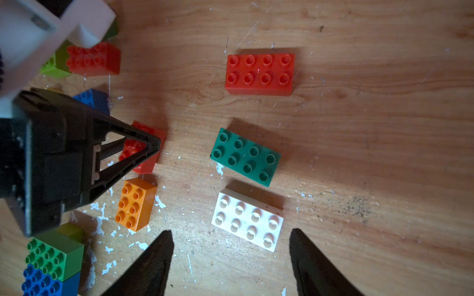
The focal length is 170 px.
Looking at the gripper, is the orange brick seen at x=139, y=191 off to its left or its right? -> left
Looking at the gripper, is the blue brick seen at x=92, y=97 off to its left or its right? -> left
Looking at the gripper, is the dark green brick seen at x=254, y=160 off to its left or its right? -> right
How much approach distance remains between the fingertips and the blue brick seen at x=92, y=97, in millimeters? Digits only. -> 152
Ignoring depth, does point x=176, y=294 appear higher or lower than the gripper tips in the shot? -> lower
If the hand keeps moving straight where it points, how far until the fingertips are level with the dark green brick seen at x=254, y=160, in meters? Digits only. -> 0.071
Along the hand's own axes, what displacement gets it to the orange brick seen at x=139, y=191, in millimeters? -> 109 to the left / 43 down / 86 forward
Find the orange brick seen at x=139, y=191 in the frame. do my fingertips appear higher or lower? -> lower
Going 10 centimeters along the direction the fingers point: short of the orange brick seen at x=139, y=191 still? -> no
